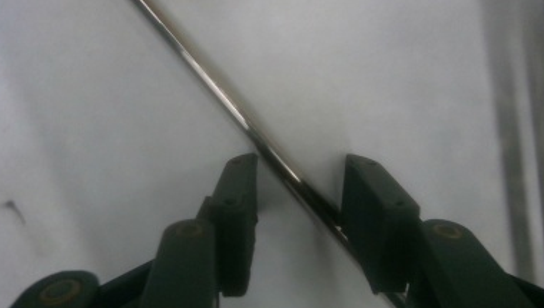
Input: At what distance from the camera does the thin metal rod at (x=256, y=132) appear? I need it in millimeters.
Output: ~106 mm.
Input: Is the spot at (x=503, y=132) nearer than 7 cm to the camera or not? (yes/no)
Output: No.
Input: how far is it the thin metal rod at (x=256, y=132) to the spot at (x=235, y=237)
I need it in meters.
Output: ~0.046 m.
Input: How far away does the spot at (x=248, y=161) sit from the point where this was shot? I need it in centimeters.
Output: ~10.2 cm.
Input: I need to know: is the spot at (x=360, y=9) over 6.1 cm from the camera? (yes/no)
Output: Yes.
